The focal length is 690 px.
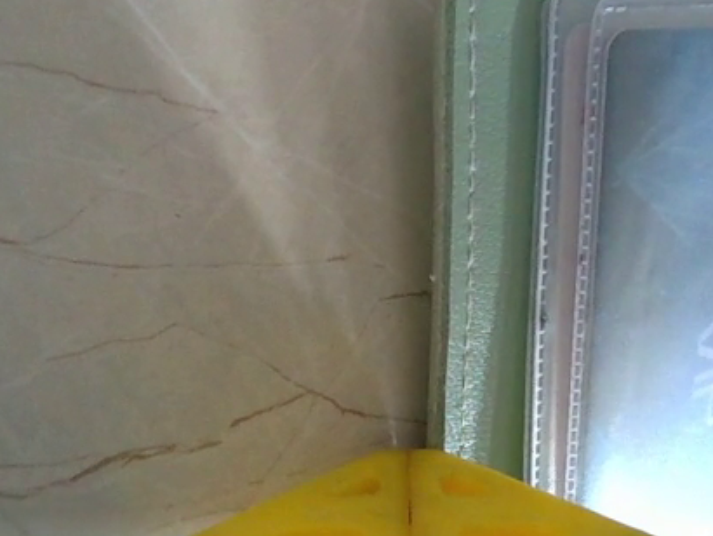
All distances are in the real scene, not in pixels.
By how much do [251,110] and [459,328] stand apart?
1.45 inches

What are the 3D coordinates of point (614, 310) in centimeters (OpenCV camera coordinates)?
(3.7, 0.6, 9.5)

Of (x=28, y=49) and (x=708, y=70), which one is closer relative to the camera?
(x=28, y=49)

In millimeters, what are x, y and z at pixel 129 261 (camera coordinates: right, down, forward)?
(-24, -1, 74)

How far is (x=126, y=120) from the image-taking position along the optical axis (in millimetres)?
70

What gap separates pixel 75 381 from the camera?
7.4cm

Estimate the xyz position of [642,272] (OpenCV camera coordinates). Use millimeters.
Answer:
(41, 1, 96)

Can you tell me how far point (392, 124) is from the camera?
83 mm

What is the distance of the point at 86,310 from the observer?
73 millimetres

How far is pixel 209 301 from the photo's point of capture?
7.9 cm

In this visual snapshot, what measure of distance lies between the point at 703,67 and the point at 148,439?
0.086 meters

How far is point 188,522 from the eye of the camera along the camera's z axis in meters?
0.085

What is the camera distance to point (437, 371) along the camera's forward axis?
90 millimetres

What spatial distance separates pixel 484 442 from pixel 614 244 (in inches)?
1.28

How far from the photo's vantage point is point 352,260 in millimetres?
85

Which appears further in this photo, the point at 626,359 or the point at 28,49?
the point at 626,359

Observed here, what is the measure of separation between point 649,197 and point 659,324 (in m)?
0.020

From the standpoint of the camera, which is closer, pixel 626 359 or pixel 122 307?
pixel 122 307

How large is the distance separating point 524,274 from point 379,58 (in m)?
0.033

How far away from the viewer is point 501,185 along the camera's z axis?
3.25 inches

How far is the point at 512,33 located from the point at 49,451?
2.71 inches
